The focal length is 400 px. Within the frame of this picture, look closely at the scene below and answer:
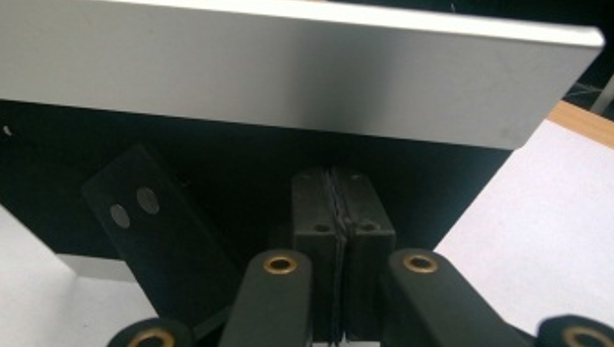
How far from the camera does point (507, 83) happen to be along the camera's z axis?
0.317ft

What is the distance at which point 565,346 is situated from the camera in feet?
0.181

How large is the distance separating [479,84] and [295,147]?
0.155ft

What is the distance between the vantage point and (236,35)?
7.5 centimetres

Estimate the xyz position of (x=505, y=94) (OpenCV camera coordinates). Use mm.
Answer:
(49, -20, 99)

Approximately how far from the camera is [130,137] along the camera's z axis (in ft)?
0.308

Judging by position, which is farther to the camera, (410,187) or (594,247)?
(594,247)

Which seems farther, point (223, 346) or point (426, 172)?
point (426, 172)

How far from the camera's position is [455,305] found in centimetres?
6.1

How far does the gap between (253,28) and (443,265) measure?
59 mm

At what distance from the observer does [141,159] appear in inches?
3.79

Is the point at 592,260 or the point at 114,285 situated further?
the point at 592,260

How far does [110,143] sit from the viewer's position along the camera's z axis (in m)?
0.096

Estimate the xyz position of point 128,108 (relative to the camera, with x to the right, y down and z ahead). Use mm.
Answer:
(-49, -18, 106)

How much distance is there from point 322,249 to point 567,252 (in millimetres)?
223

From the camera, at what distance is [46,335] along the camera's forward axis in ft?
0.565

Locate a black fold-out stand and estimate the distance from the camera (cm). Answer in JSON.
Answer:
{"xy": [158, 227], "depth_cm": 10.6}

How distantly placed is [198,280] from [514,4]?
173.3 centimetres
